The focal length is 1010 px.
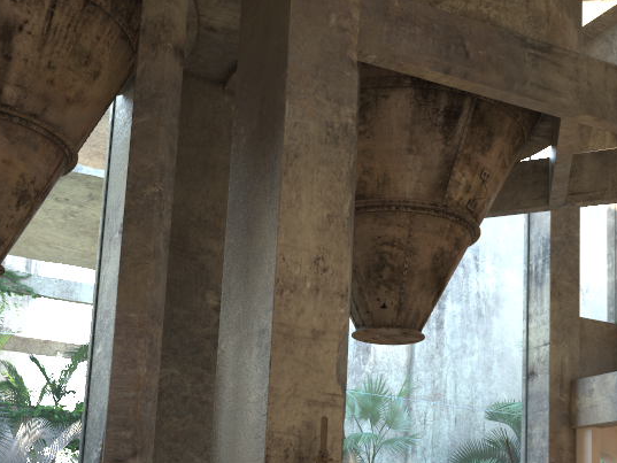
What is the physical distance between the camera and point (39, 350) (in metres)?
51.5

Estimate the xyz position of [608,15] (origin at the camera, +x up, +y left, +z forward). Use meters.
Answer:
(3.14, -4.42, 15.91)

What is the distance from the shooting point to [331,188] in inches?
315

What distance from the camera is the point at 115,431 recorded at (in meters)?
8.25

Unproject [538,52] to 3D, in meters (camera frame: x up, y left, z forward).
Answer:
(1.75, -2.27, 10.58)

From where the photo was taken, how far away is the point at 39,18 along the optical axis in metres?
9.18

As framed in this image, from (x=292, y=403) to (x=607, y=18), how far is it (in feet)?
35.2

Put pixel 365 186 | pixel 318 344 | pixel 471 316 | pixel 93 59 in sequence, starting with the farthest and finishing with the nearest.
pixel 471 316
pixel 365 186
pixel 93 59
pixel 318 344

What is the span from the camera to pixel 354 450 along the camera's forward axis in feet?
173

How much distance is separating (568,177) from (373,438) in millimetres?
39469

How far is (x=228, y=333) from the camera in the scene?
822 centimetres

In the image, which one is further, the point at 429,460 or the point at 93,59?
the point at 429,460

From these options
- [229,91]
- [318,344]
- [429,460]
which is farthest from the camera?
[429,460]

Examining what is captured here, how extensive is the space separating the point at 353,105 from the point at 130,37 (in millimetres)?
2871

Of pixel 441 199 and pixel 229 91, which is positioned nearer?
pixel 441 199

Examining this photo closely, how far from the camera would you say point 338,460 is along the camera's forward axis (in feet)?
24.2

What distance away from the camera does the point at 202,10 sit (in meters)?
10.5

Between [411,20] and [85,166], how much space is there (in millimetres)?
44411

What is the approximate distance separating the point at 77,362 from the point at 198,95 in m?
36.6

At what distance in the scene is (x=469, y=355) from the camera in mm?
56685

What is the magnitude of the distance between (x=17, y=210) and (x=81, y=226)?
4255 centimetres

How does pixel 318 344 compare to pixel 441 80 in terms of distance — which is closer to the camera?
pixel 318 344

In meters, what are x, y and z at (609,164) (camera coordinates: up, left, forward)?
(0.78, -3.69, 12.94)
